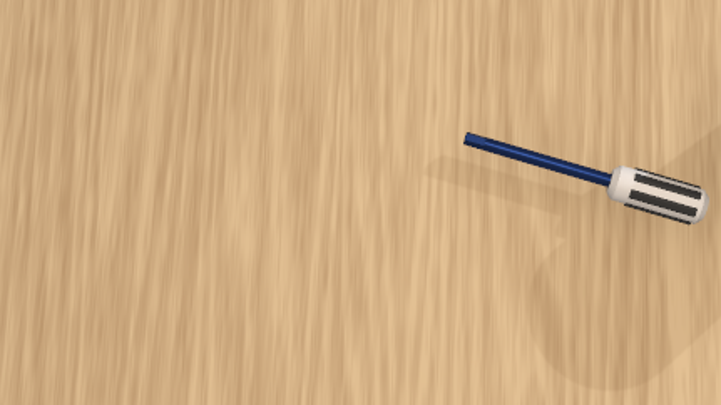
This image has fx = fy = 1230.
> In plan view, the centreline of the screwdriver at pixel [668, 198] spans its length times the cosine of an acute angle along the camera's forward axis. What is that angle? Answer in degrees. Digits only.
69
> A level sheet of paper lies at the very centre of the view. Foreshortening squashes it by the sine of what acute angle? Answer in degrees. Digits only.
78
